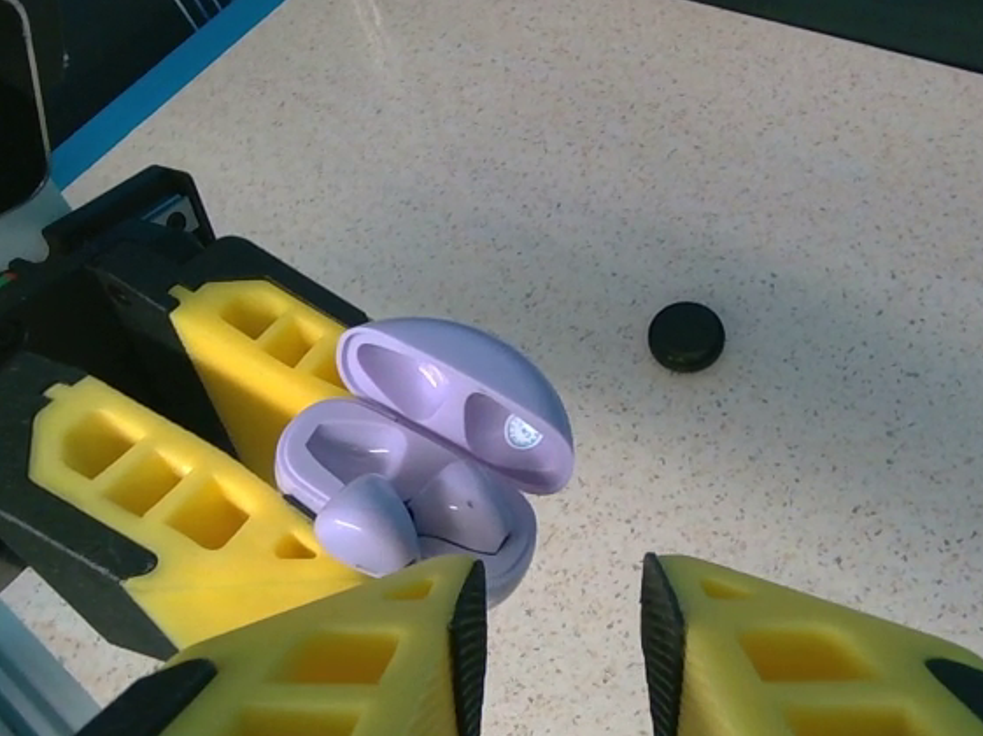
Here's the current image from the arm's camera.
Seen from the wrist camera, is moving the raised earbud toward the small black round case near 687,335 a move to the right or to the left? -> Right.
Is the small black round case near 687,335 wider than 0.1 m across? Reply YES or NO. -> NO.
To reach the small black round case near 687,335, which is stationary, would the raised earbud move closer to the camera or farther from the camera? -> Farther.
